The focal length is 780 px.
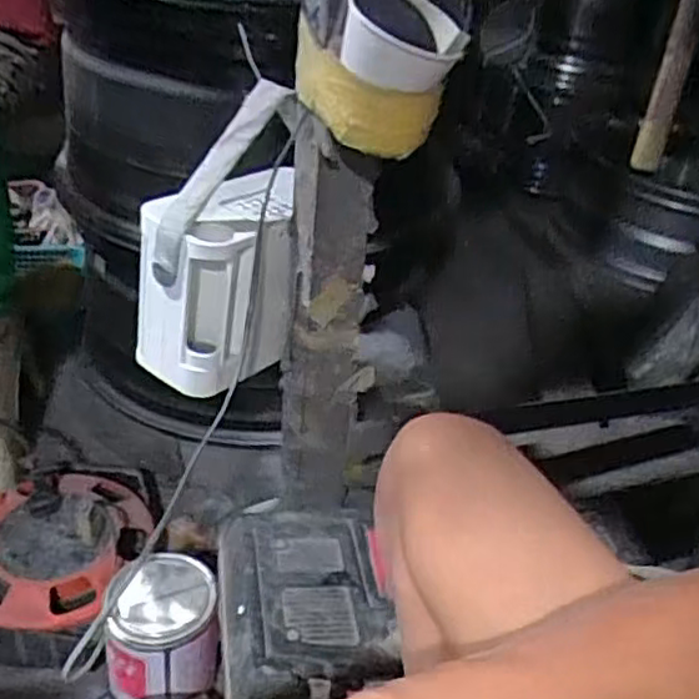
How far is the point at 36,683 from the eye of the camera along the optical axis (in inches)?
30.02

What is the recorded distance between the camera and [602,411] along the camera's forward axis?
883 mm

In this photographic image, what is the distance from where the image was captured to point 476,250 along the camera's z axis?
4.172ft

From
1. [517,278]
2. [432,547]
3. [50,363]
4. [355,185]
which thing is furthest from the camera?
[517,278]

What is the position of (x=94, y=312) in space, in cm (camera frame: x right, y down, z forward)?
(-36.4, -5.3, 110.7)

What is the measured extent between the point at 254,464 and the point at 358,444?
308 millimetres

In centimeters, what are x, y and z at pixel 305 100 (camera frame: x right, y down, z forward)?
(-3.3, -18.4, 57.3)

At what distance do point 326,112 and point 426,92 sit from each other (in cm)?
7.9

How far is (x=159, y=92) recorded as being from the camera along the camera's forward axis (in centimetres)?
80.6

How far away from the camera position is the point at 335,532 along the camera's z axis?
72.1 centimetres

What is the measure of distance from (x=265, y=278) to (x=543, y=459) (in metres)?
0.44

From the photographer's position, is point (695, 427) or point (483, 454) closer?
point (483, 454)

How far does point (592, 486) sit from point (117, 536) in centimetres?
53.0

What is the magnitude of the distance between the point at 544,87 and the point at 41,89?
900 millimetres

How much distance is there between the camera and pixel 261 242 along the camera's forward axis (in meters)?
0.66

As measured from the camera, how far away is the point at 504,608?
0.49 metres

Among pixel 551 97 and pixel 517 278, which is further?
pixel 551 97

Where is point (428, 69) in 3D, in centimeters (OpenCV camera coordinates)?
(5.1, -17.9, 49.6)

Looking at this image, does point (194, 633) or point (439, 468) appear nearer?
point (439, 468)

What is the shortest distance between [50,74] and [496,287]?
0.84 meters

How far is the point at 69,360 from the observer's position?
3.664 ft

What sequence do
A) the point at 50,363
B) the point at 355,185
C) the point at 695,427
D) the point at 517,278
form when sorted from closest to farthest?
the point at 355,185, the point at 695,427, the point at 50,363, the point at 517,278

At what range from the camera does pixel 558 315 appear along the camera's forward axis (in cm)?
124.8
